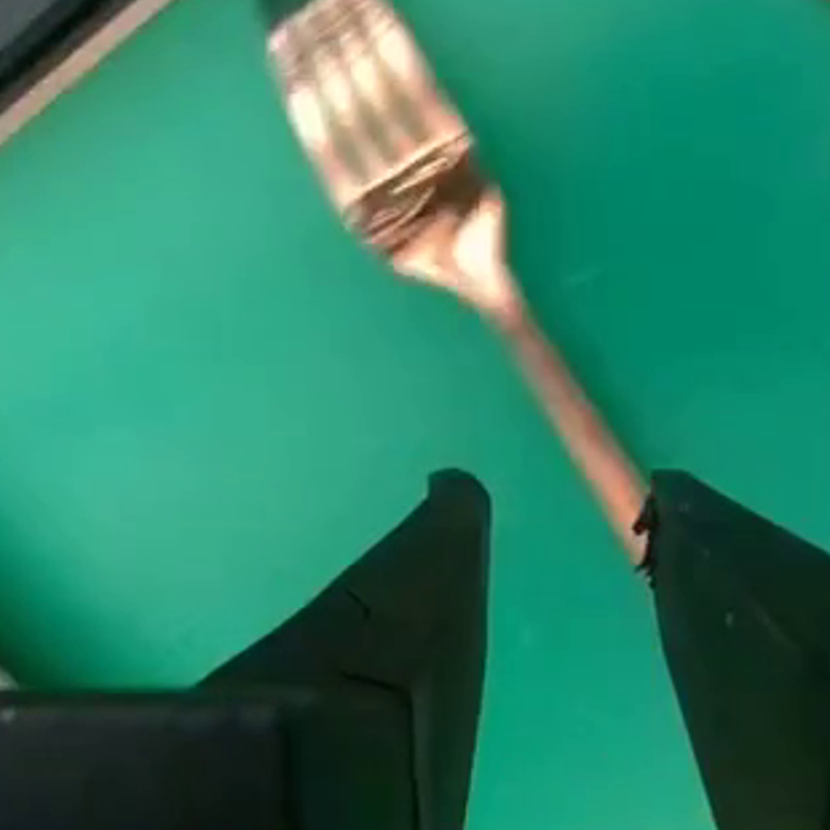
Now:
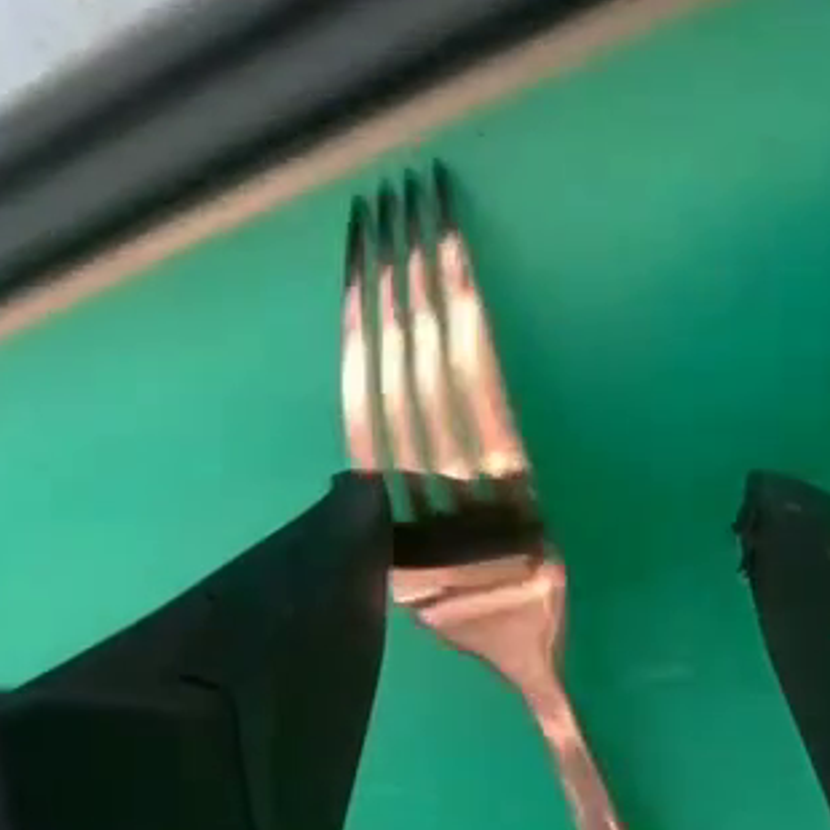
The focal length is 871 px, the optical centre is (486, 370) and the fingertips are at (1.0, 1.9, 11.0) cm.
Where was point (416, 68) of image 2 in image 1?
out of view
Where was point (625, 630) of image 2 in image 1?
[555, 247]
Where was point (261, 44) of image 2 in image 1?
out of view
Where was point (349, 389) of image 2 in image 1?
[305, 126]
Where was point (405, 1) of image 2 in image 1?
out of view
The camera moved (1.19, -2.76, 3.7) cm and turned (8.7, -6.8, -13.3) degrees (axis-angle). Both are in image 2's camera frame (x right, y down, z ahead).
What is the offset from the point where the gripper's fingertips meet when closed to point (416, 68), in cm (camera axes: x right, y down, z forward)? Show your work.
Same point in image 1: out of view, so can't triangulate
Depth by eye ≈ 11.4 cm
Right of the camera = (x − centre x) × depth / focal length = (416 − 486) × 11.4 / 871 = -0.9 cm
Down from the camera = (y − centre y) × depth / focal length = (68 − 370) × 11.4 / 871 = -4.0 cm
From the fingertips = (right, down, depth) − fingertips = (-0.9, -4.0, 11.4) − (1.0, 1.9, 11.0) = (-1.9, -5.9, 0.4) cm
Between the fingers? no
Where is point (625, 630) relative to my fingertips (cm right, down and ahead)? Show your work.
Same point in image 1: (555, 247)
Lens distortion: small
With the camera's turn undone = (555, 247) rotated by (-8.7, 6.8, 13.3) degrees = (670, 409)
Shift in y = 409 − 630 = -221 px
Pixels from centre = 409 − 370 = 39 px
Depth = (focal length × move down − pixels from centre × move ahead) / shift = (871 × (-2.76) − 39 × 3.7) / (-221) = (-2403.96 − 144.3) / (-221) = -2548.26 / (-221) = 11.5 cm
Right of the camera = (x − centre x) × depth / focal length = (625 − 486) × 11.5 / 871 = 1.8 cm
Down from the camera = (y − centre y) × depth / focal length = (630 − 370) × 11.5 / 871 = 3.4 cm
From the fingertips = (right, down, depth) − fingertips = (1.8, 3.4, 11.5) − (1.0, 1.9, 11.0) = (0.8, 1.5, 0.5) cm
Between the fingers? maybe
